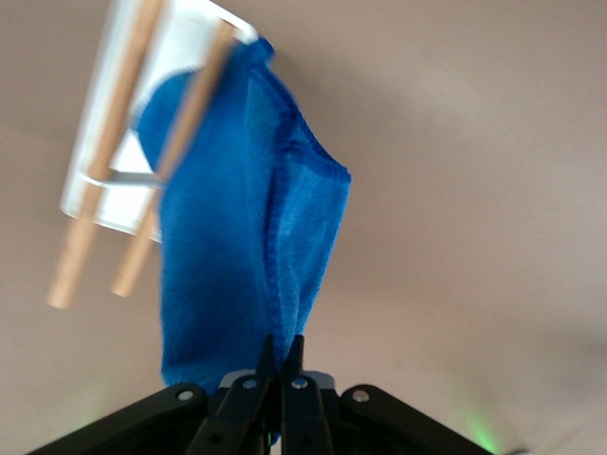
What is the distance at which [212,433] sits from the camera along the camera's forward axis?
9.0 cm

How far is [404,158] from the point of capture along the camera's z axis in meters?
0.43

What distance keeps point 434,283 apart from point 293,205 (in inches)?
18.00

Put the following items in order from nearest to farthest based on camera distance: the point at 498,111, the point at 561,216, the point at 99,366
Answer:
1. the point at 498,111
2. the point at 99,366
3. the point at 561,216

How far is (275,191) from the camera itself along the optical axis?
158 mm

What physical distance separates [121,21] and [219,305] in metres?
0.26

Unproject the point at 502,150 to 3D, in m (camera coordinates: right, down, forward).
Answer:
(0.245, -0.102, 0.457)

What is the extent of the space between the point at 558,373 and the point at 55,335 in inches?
38.52

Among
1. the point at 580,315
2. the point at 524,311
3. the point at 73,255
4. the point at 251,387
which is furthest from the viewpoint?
the point at 580,315

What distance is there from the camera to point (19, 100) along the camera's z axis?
1.028 feet

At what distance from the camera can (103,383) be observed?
0.52m

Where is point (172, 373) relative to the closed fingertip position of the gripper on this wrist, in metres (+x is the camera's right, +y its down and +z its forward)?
(-0.054, 0.006, 0.012)

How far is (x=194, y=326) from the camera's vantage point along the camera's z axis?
0.18 m

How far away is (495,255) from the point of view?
22.04 inches

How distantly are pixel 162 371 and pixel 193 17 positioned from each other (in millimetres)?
280

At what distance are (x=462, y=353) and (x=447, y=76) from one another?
0.51 m

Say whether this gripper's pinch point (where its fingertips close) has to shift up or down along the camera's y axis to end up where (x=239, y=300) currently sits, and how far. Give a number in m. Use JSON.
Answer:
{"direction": "up", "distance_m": 0.027}

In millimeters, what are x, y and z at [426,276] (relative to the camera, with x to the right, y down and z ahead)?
(179, 67, 549)

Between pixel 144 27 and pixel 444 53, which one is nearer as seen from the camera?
pixel 144 27

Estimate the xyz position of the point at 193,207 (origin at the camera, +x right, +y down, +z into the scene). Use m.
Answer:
(-0.067, -0.014, 0.217)

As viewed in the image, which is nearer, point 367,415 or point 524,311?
point 367,415

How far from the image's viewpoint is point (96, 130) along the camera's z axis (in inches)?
13.34

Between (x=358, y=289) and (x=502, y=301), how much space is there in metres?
0.28

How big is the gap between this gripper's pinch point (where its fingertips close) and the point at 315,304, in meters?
0.37

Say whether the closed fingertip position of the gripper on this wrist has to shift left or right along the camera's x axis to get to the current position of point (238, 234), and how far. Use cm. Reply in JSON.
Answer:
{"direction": "left", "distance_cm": 2.7}

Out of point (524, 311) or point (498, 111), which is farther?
point (524, 311)

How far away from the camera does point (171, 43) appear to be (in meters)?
0.31
